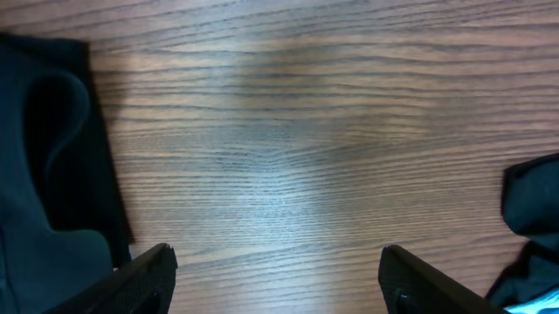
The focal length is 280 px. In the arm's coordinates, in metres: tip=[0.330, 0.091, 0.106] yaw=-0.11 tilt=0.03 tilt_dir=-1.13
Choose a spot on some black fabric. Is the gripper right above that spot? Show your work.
Black fabric: pixel (528, 278)
Going straight down, the gripper lands at: (275, 133)
Offset right in the image: about 0.214 m
Offset up in the image: about -0.123 m
Image right, in the arm's axes = (cos(yaw), sin(yaw)) = (cos(-0.11), sin(-0.11)) = (0.994, -0.110)
Image up, in the arm's axes = (-sin(yaw), cos(yaw)) = (0.110, 0.994)
Move = offset right * image right + offset up * image up = 0.214 * (0.994, -0.110) + (-0.123) * (0.110, 0.994) = (0.199, -0.146) m
New position = tip + move = (0.330, 0.091) + (0.199, -0.146) = (0.529, -0.055) m
Distance to move = sqrt(0.199^2 + (-0.146)^2) = 0.247 m
Lined up (within 0.02 m)? 0.247 >= 0.02, so no
